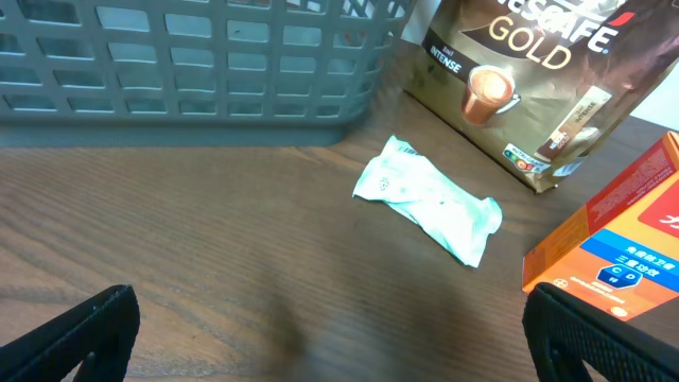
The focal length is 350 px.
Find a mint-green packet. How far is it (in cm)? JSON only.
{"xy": [431, 207], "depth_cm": 28.4}
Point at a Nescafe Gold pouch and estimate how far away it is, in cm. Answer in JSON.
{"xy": [530, 73], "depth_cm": 32.9}
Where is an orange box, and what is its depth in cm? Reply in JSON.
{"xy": [626, 244], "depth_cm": 21.5}
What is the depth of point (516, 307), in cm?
26.7
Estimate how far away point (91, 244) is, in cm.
23.1
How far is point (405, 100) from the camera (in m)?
0.441
